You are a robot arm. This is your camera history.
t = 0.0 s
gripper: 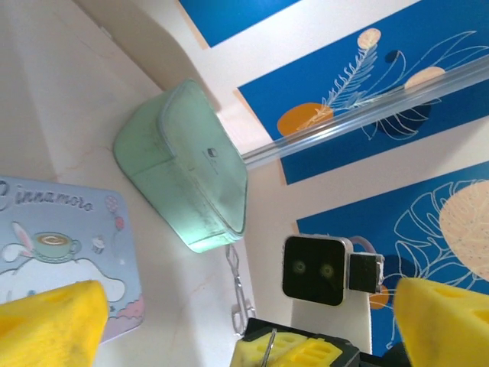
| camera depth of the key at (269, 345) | 5 inches |
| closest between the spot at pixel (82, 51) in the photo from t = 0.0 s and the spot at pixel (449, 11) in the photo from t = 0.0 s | The spot at pixel (82, 51) in the photo from t = 0.0 s |
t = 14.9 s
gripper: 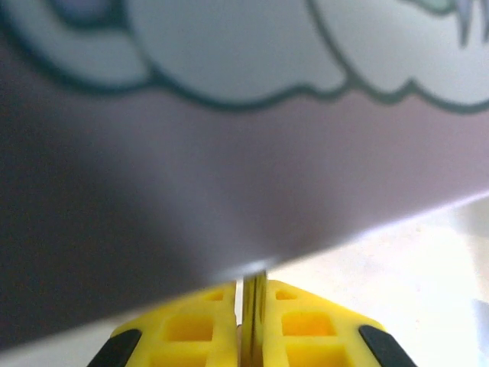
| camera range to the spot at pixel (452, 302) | 8 inches |
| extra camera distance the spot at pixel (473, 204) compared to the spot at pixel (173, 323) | 5 inches |
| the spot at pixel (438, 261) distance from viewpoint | 7 inches |
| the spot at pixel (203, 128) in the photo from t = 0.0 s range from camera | 21 inches |
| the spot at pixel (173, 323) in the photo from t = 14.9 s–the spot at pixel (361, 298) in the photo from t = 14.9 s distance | 4 inches |
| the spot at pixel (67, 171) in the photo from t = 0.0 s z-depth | 14 inches |
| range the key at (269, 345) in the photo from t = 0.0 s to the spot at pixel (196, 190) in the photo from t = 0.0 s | 13 inches |
